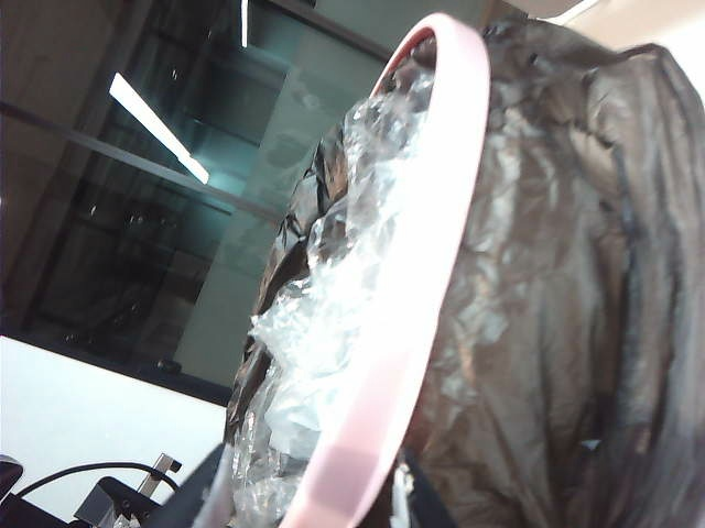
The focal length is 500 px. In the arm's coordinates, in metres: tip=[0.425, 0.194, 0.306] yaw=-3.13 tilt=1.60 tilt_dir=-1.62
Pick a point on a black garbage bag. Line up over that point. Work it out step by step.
Black garbage bag: at (559, 415)
Spot straight below the gripper: (368, 476)
Error right in the image ≈ 0.012 m
Error up in the image ≈ 0.025 m
Image right, in the arm's axes = (cos(yaw), sin(yaw)) = (cos(-3.13), sin(-3.13)) = (-1.000, -0.012)
Image up, in the arm's axes = (-sin(yaw), cos(yaw)) = (0.012, -1.000)
Move = error right × image right + error up × image up = 0.012 × (-1.000, -0.012) + 0.025 × (0.012, -1.000) = (-0.012, -0.025) m
Goal = tip + move = (0.425, 0.194) + (-0.012, -0.025) = (0.413, 0.169) m
Length of the move = √((-0.012)² + (-0.025)²) = 0.028 m
Lined up to begin with (within 0.02 m)? 0.028 ≥ 0.02, so no
